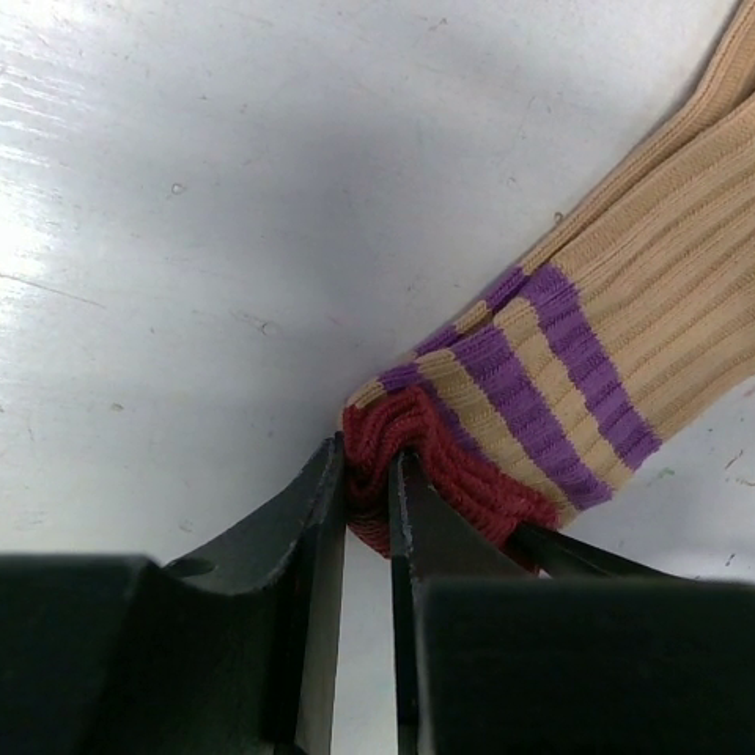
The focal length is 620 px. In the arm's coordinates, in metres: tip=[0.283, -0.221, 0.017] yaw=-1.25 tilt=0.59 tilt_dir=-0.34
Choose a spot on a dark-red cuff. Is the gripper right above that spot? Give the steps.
Dark-red cuff: pixel (414, 433)
Going straight down, the gripper lands at: (371, 454)
Offset right in the image: about 0.009 m
Offset up in the image: about 0.005 m
Image right, in the arm's axes = (cos(yaw), sin(yaw)) = (cos(-1.25), sin(-1.25)) = (0.315, -0.949)
Image up, in the arm's axes = (-sin(yaw), cos(yaw)) = (0.949, 0.315)
Move = offset right * image right + offset up * image up = 0.009 * (0.315, -0.949) + 0.005 * (0.949, 0.315) = (0.008, -0.007) m
Target = tip + move = (0.283, -0.221) + (0.008, -0.007) = (0.291, -0.228) m
Length of the move = sqrt(0.008^2 + (-0.007)^2) = 0.011 m
Lined up (within 0.02 m)? 0.011 < 0.02, so yes
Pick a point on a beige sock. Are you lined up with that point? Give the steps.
Beige sock: pixel (681, 299)
Going straight down, the gripper lands at: (371, 454)
Offset right in the image: about 0.093 m
Offset up in the image: about 0.028 m
Image right, in the arm's axes = (cos(yaw), sin(yaw)) = (cos(-1.25), sin(-1.25)) = (0.315, -0.949)
Image up, in the arm's axes = (-sin(yaw), cos(yaw)) = (0.949, 0.315)
Move = offset right * image right + offset up * image up = 0.093 * (0.315, -0.949) + 0.028 * (0.949, 0.315) = (0.056, -0.079) m
Target = tip + move = (0.283, -0.221) + (0.056, -0.079) = (0.339, -0.300) m
Length of the move = sqrt(0.056^2 + (-0.079)^2) = 0.097 m
Lined up (within 0.02 m)? 0.097 >= 0.02, so no
